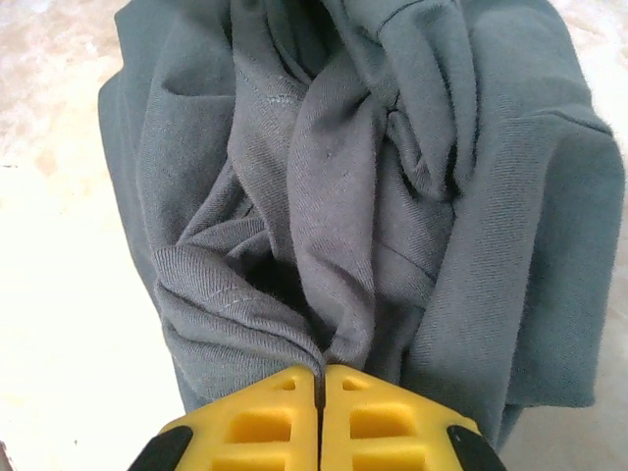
Tell me by how much point <84, 330> is farther from the camera than point <575, 331>.
1) 187 mm
2) 92 mm
=> 2) 92 mm
What is the distance between the camera and point <209, 408>?
1) 236 mm
2) 128 mm
3) 433 mm
4) 70 mm
=> 4) 70 mm
Find the distance between point <191, 381> and the camera.
1) 105 mm
2) 162 mm
=> 1) 105 mm
For this image, determine the depth of point <623, 224>.
1) 449 mm
2) 106 mm
3) 171 mm
4) 277 mm
=> 3) 171 mm
Looking at this photo, what's the depth of point <609, 106>?
1) 352 mm
2) 199 mm
=> 2) 199 mm
How far away from the viewer does point <362, 77> sit?
1) 38 mm
2) 120 mm
3) 68 mm
4) 211 mm
=> 2) 120 mm
Next, the distance between point <575, 331> and point <191, 381>.
1) 110 mm
2) 436 mm
3) 219 mm
4) 55 mm
=> 1) 110 mm
